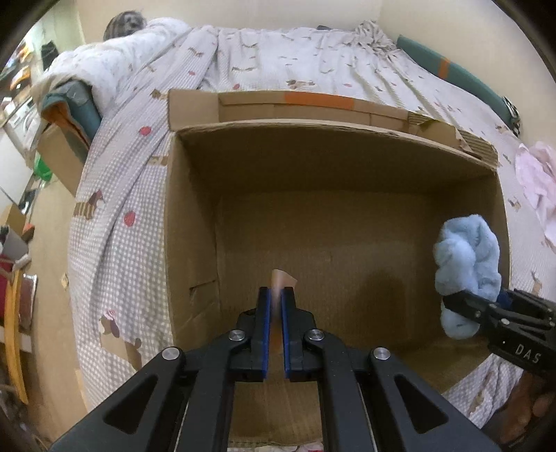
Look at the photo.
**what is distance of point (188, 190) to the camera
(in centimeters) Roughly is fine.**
12 centimeters

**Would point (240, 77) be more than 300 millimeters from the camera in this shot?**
yes

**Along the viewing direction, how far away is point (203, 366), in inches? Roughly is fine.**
2 inches

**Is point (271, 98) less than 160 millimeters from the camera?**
no

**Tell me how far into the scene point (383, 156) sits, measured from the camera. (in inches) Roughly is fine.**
5 inches

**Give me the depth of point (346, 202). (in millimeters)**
205 millimeters

